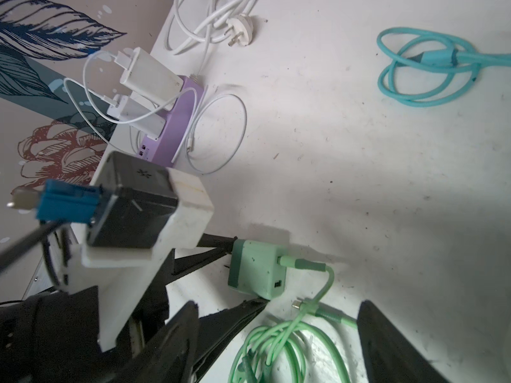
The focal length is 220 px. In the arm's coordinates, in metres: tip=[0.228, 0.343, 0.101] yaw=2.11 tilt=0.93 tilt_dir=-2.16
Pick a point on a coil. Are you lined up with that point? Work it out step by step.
Coil: at (282, 345)
Going straight down, the gripper lands at: (334, 292)
Gap right in the image ≈ -0.043 m
Gap up in the image ≈ -0.037 m
Image right, in the arm's axes = (cos(yaw), sin(yaw)) = (cos(2.11), sin(2.11)) = (-0.513, 0.858)
Image up, in the arm's axes = (-sin(yaw), cos(yaw)) = (-0.858, -0.513)
Move = gap right × image right + gap up × image up = -0.043 × (-0.513, 0.858) + (-0.037) × (-0.858, -0.513) = (0.054, -0.018) m
Goal = tip + move = (0.228, 0.343) + (0.054, -0.018) = (0.282, 0.325) m
Length of the move = √(0.054² + (-0.018)²) = 0.057 m
Lined up (within 0.02 m)? 0.057 ≥ 0.02, so no
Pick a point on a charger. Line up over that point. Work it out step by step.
Charger: at (258, 271)
Going straight down, the gripper lands at: (334, 292)
Gap right in the image ≈ -0.054 m
Gap up in the image ≈ 0.015 m
Image right, in the arm's axes = (cos(yaw), sin(yaw)) = (cos(2.11), sin(2.11)) = (-0.513, 0.858)
Image up, in the arm's axes = (-sin(yaw), cos(yaw)) = (-0.858, -0.513)
Move = gap right × image right + gap up × image up = -0.054 × (-0.513, 0.858) + 0.015 × (-0.858, -0.513) = (0.015, -0.054) m
Goal = tip + move = (0.228, 0.343) + (0.015, -0.054) = (0.243, 0.289) m
Length of the move = √(0.015² + (-0.054)²) = 0.056 m
Lined up before moving (within 0.02 m)? 0.056 ≥ 0.02, so no
